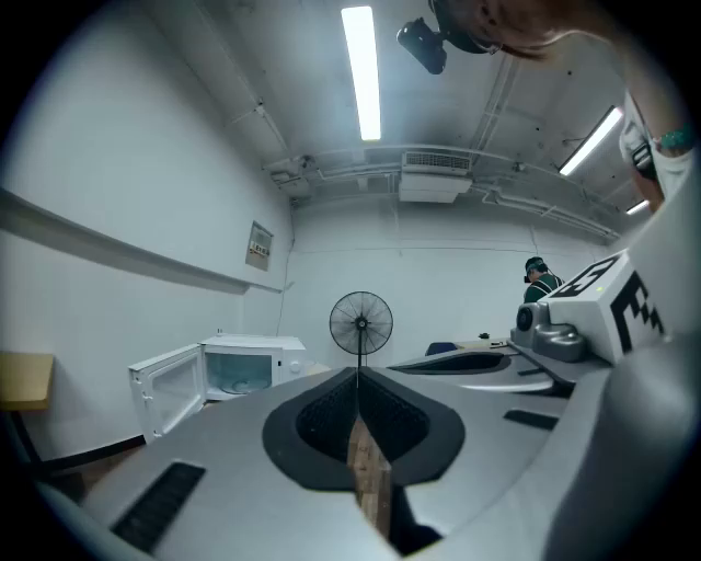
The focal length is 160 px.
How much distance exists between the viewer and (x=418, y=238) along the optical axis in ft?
7.773

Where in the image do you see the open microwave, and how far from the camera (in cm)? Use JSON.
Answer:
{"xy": [246, 368], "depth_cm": 73.9}

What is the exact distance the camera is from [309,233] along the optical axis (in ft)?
8.683

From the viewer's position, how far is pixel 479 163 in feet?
5.748

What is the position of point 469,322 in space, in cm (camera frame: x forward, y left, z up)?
(202.9, -165.0, -55.5)

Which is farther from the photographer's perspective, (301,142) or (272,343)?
(301,142)

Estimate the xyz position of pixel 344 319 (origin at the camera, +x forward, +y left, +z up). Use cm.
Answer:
(206.0, 10.3, -45.4)

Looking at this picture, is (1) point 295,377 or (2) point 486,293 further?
(2) point 486,293

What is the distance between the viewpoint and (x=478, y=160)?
5.507 ft

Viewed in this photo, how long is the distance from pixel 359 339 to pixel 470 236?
2300 millimetres

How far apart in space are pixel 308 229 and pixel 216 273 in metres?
1.663

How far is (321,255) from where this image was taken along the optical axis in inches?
99.93

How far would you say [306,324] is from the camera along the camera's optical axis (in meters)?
2.326

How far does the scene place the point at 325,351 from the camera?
221.0cm

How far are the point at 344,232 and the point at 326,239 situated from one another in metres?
0.299

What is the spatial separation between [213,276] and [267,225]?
103.9cm

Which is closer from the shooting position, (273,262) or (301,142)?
(301,142)

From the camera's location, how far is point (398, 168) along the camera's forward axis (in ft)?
6.588
